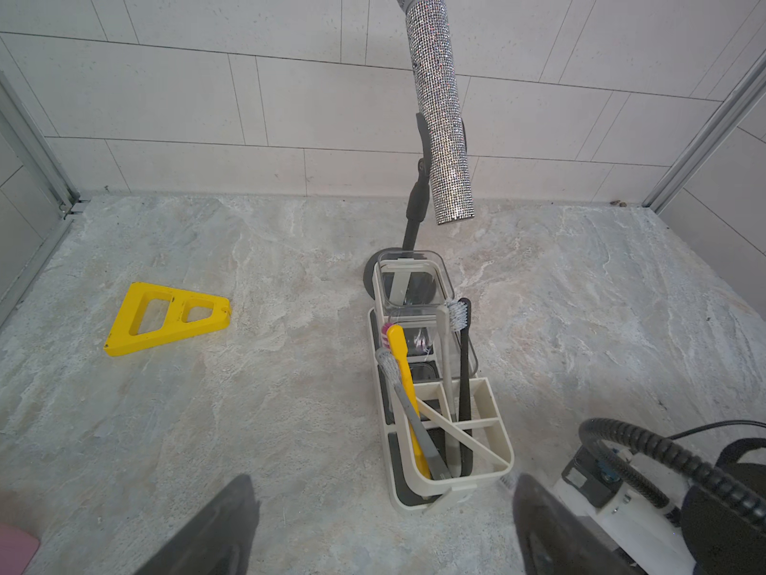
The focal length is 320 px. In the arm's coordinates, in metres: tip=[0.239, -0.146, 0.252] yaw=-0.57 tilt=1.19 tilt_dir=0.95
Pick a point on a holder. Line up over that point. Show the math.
Holder: at (500, 437)
Where the gripper would land: (346, 560)
Error right in the image ≈ 0.107 m
Error up in the image ≈ 0.064 m
Image right, in the arm's axes = (cos(yaw), sin(yaw)) = (cos(-0.57), sin(-0.57)) = (0.842, -0.540)
Image up, in the arm's axes = (-sin(yaw), cos(yaw)) = (0.540, 0.842)
Move = error right * image right + error up * image up = 0.107 * (0.842, -0.540) + 0.064 * (0.540, 0.842) = (0.125, -0.004) m
New position = tip + move = (0.239, -0.146) + (0.125, -0.004) = (0.364, -0.150) m
Distance to move = sqrt(0.125^2 + (-0.004)^2) = 0.125 m
Lined up already (within 0.02 m)? 0.125 >= 0.02, so no
